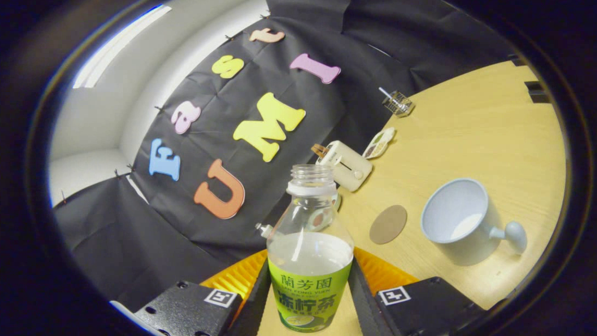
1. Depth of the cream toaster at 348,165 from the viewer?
21.1 inches
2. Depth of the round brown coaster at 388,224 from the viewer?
11.8 inches
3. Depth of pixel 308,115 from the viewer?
34.1 inches
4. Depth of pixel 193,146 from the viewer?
37.1 inches
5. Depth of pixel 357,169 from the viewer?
21.1 inches
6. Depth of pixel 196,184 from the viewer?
36.5 inches
